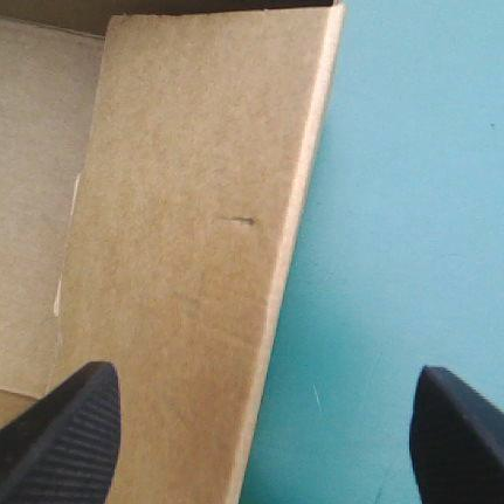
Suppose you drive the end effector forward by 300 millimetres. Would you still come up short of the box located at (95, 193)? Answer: no
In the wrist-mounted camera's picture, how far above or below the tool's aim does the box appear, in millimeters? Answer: 14 millimetres up
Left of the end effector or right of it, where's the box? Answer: left
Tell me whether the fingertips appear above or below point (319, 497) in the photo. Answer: above
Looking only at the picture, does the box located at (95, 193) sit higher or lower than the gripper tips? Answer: higher
